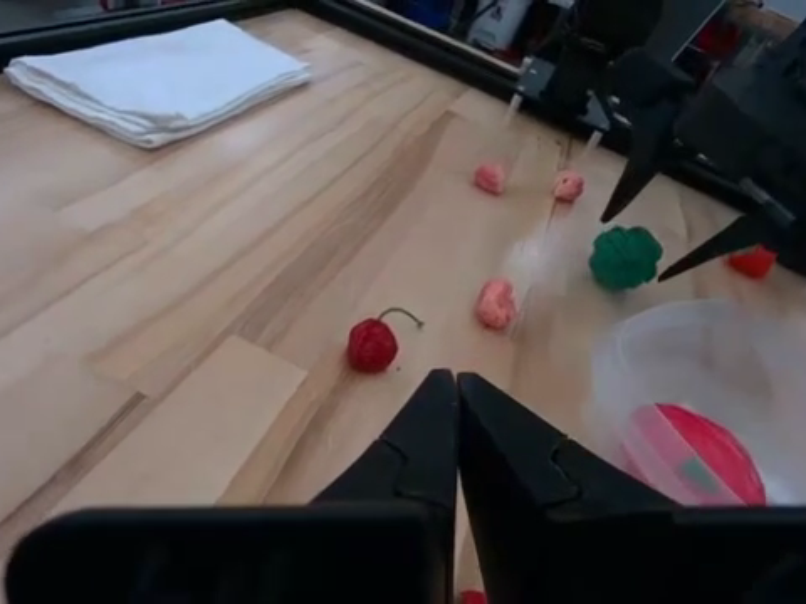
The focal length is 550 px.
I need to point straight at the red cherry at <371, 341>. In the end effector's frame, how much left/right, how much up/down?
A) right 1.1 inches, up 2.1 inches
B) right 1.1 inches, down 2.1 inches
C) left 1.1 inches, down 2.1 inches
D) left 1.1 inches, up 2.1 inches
C)
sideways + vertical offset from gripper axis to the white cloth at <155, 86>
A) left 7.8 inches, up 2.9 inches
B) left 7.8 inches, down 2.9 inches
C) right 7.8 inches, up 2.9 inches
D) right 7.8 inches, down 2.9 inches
A)
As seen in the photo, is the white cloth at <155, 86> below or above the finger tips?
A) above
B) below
A)
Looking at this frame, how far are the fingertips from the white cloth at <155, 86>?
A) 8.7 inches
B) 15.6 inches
B)
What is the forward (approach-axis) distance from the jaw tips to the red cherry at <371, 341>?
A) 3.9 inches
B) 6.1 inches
B)
